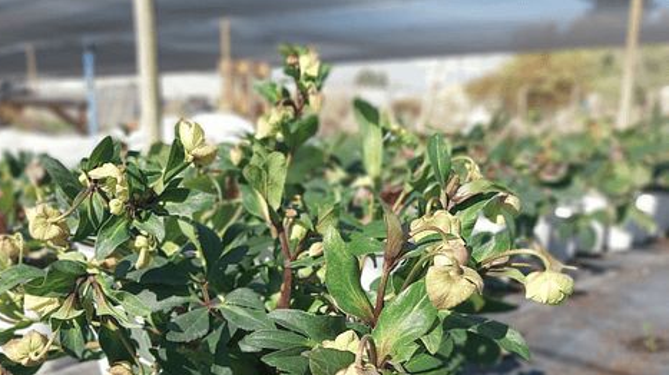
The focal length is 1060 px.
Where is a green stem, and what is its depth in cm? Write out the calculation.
Pixel: (517, 252)
Opposite edges: (482, 262), (549, 255)
Apparent span = √((549 - 482)² + (262 - 255)²) = 67 px
Real span ≈ 6.3 cm
Depth = focal length × real span / apparent span = 1060 × 6.3 / 67 = 99.7 cm
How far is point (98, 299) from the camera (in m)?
1.065
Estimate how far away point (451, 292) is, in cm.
91.9
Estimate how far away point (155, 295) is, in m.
1.142
